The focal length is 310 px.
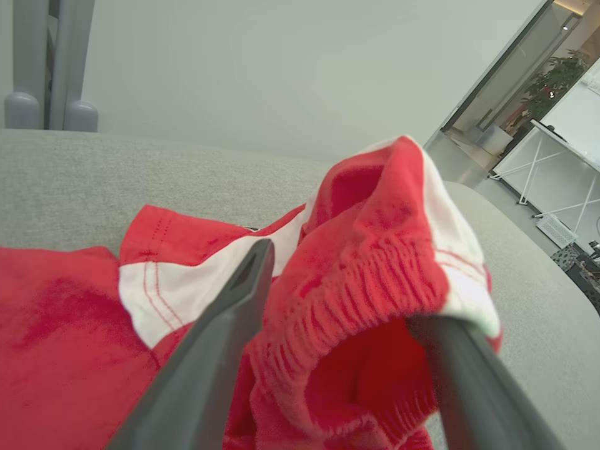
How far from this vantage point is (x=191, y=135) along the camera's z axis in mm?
641

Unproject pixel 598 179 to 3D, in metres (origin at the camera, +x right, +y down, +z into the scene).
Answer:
(2.665, -0.423, 2.484)

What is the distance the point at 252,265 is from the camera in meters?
0.095

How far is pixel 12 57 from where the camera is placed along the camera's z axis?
43.4 centimetres

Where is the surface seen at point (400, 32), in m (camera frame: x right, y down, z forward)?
(0.231, -0.440, 0.704)

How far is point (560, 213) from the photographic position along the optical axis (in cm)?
267.5

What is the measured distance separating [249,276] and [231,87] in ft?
1.987

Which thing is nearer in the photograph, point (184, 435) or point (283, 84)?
point (184, 435)

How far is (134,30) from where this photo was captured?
482 millimetres

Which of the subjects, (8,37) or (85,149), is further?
(8,37)

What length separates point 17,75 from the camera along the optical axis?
0.452m

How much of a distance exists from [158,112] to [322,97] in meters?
0.356

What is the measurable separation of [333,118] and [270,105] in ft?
0.608

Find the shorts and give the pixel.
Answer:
(372, 262)

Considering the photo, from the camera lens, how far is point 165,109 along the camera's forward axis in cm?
58.6

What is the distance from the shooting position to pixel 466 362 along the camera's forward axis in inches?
2.39

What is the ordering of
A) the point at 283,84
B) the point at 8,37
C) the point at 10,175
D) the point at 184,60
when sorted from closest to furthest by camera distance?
the point at 10,175, the point at 8,37, the point at 184,60, the point at 283,84

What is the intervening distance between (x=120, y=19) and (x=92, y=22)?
3.7cm
